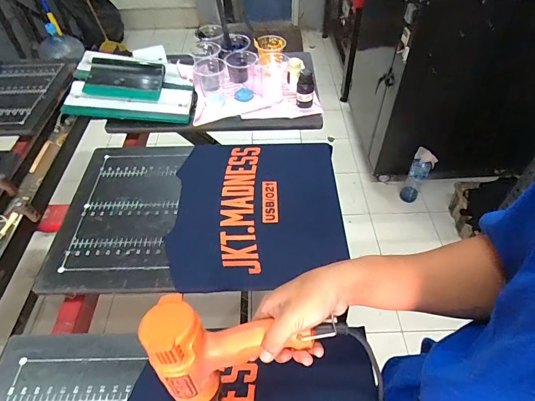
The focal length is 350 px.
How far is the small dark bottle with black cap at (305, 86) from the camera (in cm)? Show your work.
Edges: (307, 68), (303, 108)
Actual span ≈ 11.1 cm
Span in the image = √((307 - 303)² + (108 - 68)²) = 40 px
Distance from the camera = focal length · actual span / span in the image = 350 · 11.1 / 40 = 97.1 cm
